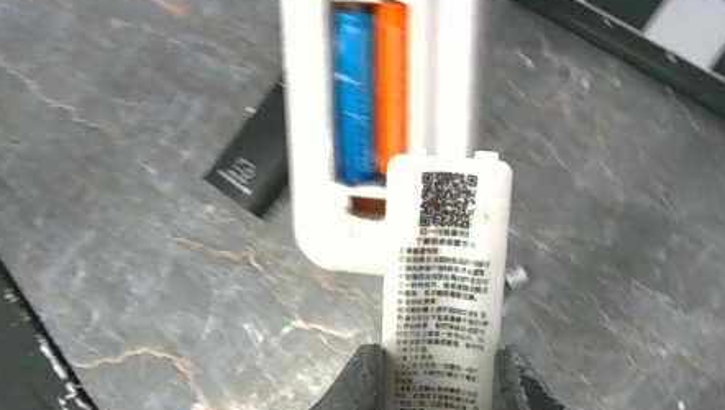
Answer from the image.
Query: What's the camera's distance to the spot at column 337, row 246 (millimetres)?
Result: Roughly 193 millimetres
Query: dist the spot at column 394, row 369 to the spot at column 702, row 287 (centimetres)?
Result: Roughly 22.6 centimetres
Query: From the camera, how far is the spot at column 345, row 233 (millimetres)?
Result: Roughly 191 millimetres
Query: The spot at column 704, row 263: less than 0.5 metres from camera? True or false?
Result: True
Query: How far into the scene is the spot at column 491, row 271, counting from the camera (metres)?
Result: Roughly 0.138 metres
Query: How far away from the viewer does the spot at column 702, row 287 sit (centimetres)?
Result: Roughly 31.2 centimetres
